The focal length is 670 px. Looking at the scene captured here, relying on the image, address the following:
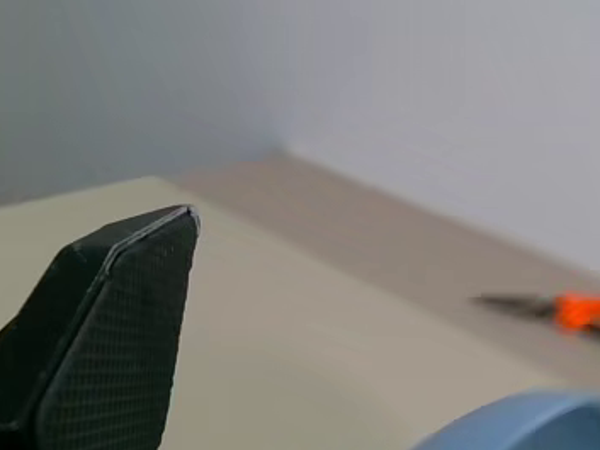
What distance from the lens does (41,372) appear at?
6.3 cm

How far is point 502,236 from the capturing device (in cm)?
66.5

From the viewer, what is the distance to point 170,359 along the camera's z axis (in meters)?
0.090

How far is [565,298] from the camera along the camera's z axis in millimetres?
544

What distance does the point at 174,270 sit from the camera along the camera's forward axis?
0.094 metres

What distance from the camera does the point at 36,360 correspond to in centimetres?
6.4

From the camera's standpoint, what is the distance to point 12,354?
0.215 feet

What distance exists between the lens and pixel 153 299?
85 millimetres
